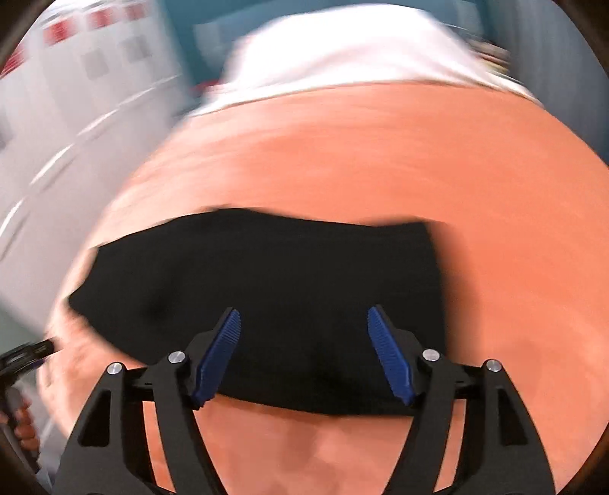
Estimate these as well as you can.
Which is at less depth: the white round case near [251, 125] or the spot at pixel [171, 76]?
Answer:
This photo doesn't show any white round case.
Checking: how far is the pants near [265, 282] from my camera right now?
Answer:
Around 23 cm.
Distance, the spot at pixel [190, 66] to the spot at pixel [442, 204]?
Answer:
They're about 222 cm apart.
